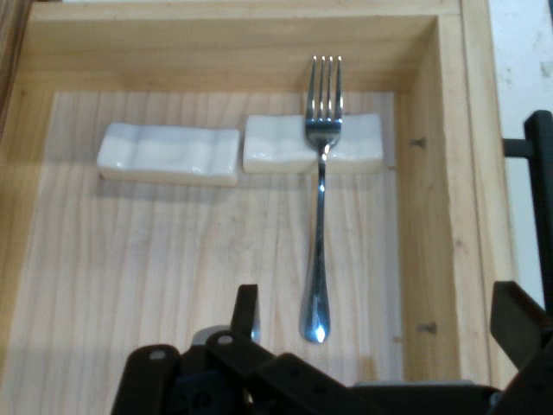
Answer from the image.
Query: How far does pixel x=144, y=343 lie from the point of view of this shot? Reply in plain English.
Result: In camera coordinates, pixel x=144, y=343 has a depth of 36.7 cm.
Query: Can you tell how far pixel x=144, y=98 is from the camera? Reply in plain English.
Result: The camera is separated from pixel x=144, y=98 by 43.0 cm.
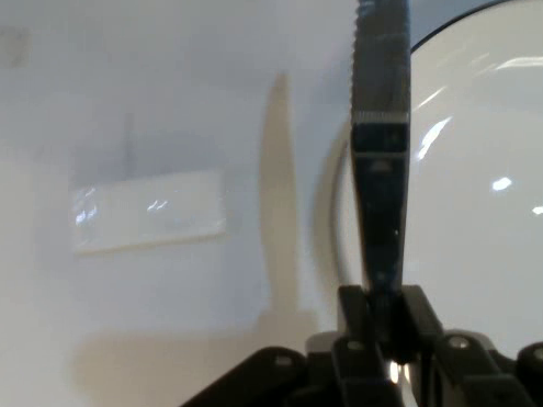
Query: How far does pixel x=509, y=282 lie from the point of view of this shot? Reply in plain English.
Result: In camera coordinates, pixel x=509, y=282 has a depth of 30.7 cm.
Query: Can you tell how far pixel x=160, y=285 is from the camera? Reply in plain English.
Result: The camera is separated from pixel x=160, y=285 by 31.9 cm.
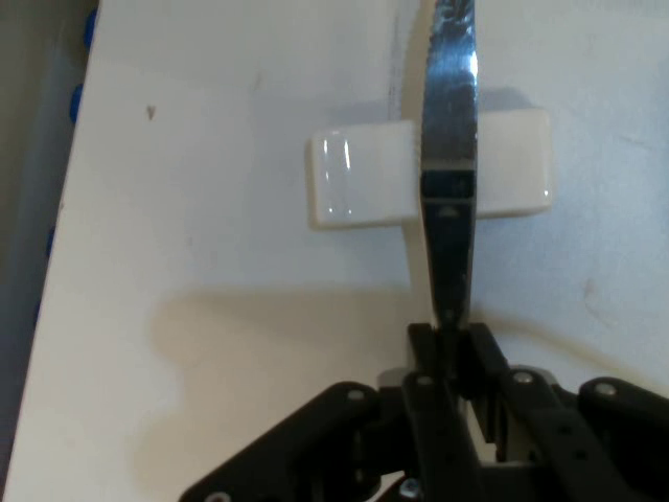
Query: How far does pixel x=225, y=145 lie from the point of view of this shot? Reply in plain English.
Result: In camera coordinates, pixel x=225, y=145 has a depth of 21.6 cm.
Query: Can you tell how far pixel x=133, y=225 is from the camera? Reply in plain English.
Result: The camera is separated from pixel x=133, y=225 by 21.9 cm.
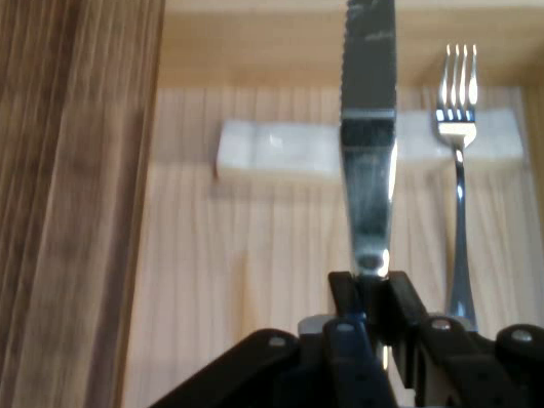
Query: How far does pixel x=466, y=194 lie from the point of view of this shot? Reply in plain English.
Result: In camera coordinates, pixel x=466, y=194 has a depth of 44.4 cm.
Query: Can you tell how far pixel x=249, y=316 is from the camera? Reply in plain English.
Result: The camera is separated from pixel x=249, y=316 by 41.9 cm.
